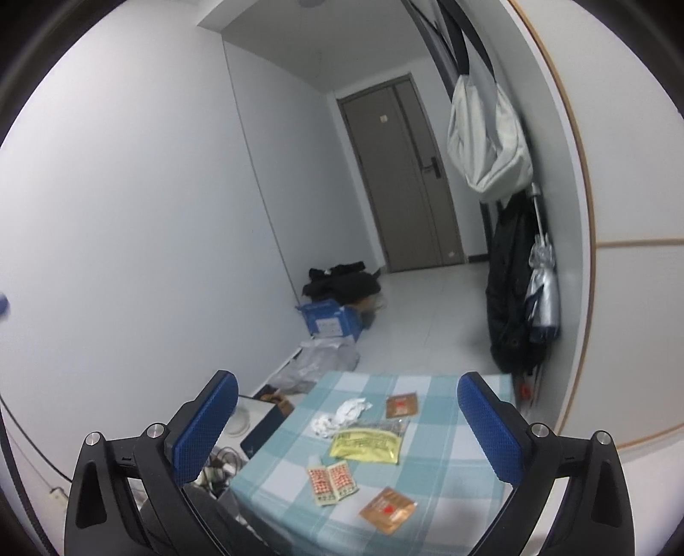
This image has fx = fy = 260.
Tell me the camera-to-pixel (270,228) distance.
1.460 m

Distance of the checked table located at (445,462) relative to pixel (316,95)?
2.906 m

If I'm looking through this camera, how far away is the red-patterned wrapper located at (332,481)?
0.345 m

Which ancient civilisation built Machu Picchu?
The Inca

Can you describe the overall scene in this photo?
A gripper with blue pads is held over a table with a checked covering, where several flat packets and a crumpled white item are lying. Behind it, a pale-walled room leads to a closed door, with bags hanging on the right and a pile of belongings on the floor at the left.

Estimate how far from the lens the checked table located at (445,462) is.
0.324 m

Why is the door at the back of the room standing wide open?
It isn't open; the door at the back is closed.

